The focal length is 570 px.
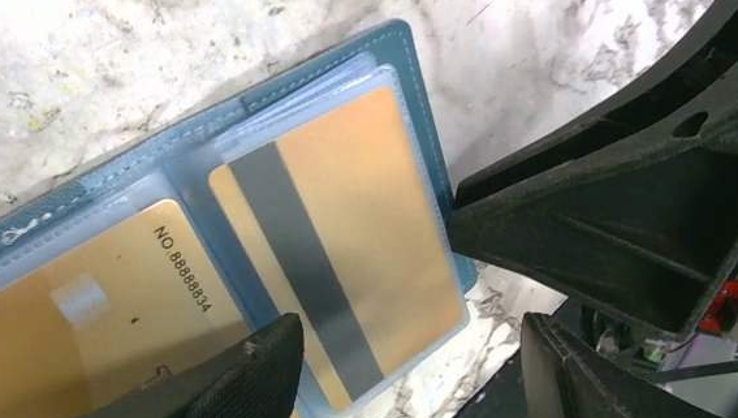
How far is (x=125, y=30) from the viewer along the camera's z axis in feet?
0.448

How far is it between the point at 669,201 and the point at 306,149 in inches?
3.99

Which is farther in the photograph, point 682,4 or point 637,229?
point 682,4

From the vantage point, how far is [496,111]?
0.770 feet

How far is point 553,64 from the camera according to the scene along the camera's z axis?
0.858 ft

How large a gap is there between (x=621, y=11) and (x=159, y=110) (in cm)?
26.0

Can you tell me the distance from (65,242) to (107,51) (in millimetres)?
43

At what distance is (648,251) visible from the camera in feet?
0.514

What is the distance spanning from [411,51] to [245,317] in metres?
0.092

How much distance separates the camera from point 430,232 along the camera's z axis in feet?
0.576

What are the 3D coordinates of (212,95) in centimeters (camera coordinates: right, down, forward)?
(-3.9, -2.8, 15.2)

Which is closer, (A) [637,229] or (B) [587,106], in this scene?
(A) [637,229]

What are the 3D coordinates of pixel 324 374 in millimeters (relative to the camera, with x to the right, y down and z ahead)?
(-13, 50, 168)

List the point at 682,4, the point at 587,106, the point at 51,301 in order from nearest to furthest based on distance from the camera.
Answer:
the point at 51,301, the point at 587,106, the point at 682,4

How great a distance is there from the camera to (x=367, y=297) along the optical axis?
0.168 metres

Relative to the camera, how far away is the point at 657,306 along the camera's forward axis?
0.161 metres

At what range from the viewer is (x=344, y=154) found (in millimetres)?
151
